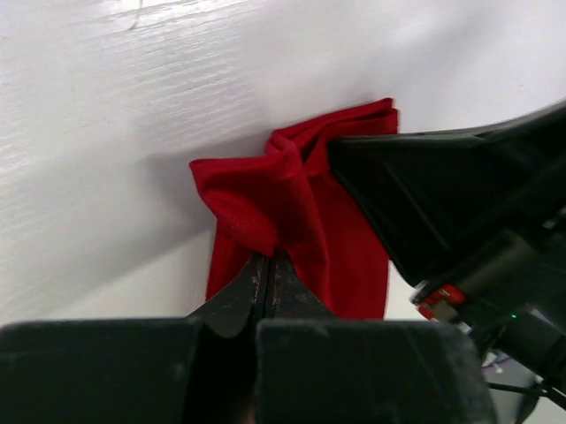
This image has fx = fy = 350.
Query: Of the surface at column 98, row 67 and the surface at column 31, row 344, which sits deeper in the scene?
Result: The surface at column 98, row 67.
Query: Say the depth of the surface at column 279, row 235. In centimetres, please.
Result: 14.6 centimeters.
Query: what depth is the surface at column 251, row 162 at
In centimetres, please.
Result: 12.8 centimeters.
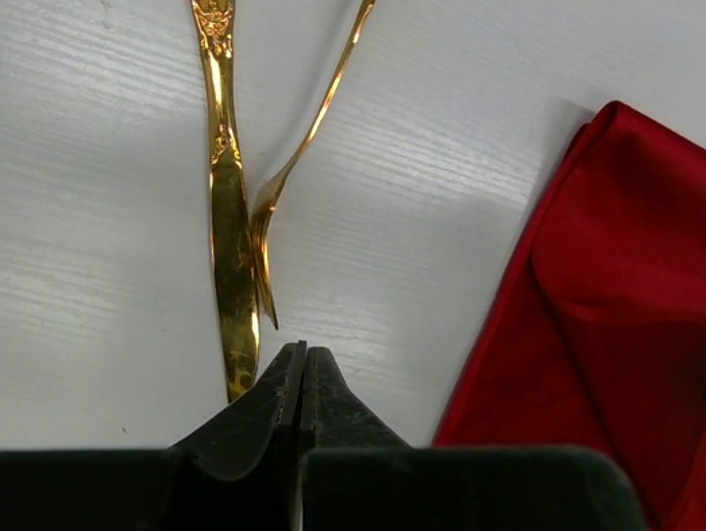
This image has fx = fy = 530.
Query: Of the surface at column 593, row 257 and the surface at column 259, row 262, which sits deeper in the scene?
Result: The surface at column 593, row 257.
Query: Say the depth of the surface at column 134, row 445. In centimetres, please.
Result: 24.7 centimeters.
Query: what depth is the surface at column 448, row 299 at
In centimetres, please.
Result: 28.1 centimeters.
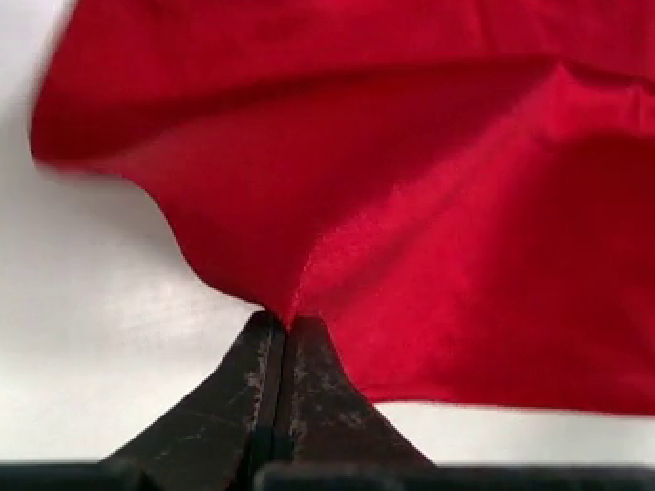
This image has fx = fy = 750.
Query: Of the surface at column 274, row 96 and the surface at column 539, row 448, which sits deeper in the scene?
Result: The surface at column 539, row 448.
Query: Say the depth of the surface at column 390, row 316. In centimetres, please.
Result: 29.6 centimeters.
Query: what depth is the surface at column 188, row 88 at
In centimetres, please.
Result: 25.4 centimeters.
